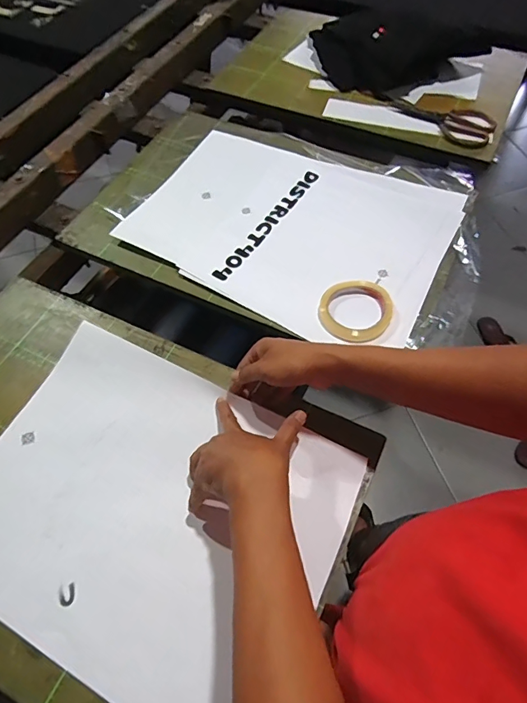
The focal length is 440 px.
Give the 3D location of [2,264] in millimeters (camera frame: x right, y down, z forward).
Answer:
(-974, -323, 1631)

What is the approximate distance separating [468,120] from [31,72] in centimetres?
99.4

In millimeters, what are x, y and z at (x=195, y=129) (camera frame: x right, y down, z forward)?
(-131, -432, 849)

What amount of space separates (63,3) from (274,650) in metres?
1.428

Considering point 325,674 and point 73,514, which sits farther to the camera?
point 73,514

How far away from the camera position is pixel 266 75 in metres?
0.918

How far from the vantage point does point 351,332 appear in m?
0.599

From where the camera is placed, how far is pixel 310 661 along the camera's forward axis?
11.44 inches

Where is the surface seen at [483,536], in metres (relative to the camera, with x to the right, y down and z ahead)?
(0.154, 0.130, 0.306)

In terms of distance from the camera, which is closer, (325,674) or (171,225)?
(325,674)

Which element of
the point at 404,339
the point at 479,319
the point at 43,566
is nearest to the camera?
the point at 43,566

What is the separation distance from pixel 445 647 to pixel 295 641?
96mm

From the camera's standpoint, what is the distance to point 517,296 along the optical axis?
1.700 meters

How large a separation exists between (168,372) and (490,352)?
14.29 inches

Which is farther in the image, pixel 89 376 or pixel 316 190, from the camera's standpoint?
pixel 316 190

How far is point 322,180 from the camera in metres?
0.755

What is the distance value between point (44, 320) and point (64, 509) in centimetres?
27.3

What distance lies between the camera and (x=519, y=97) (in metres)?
2.266

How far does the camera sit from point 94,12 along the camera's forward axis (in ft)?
3.633

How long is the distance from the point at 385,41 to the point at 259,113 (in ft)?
0.934

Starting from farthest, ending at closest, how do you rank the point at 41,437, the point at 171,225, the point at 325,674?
1. the point at 171,225
2. the point at 41,437
3. the point at 325,674

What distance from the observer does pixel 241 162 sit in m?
0.789

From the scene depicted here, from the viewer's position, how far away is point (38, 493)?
0.508 m
